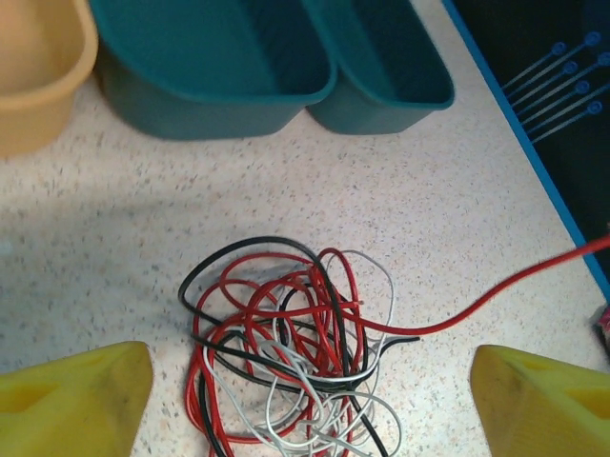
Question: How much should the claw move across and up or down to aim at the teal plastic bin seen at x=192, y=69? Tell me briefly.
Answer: Shift it 3.7in to the left and 2.1in up.

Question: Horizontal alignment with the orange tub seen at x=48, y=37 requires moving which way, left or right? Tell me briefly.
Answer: That's left.

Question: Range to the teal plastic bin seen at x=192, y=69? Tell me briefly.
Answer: It's 11.3in away.

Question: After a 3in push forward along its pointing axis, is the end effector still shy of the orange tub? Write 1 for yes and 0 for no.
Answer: 1

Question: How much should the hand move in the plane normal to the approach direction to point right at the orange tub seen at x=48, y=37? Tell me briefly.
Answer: Go 6.4in to the left and 2.9in up.

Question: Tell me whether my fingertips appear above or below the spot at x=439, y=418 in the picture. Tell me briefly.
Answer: The fingertips appear above the spot at x=439, y=418 in the picture.

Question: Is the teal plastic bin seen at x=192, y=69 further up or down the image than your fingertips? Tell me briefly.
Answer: The teal plastic bin seen at x=192, y=69 is further up in the image.

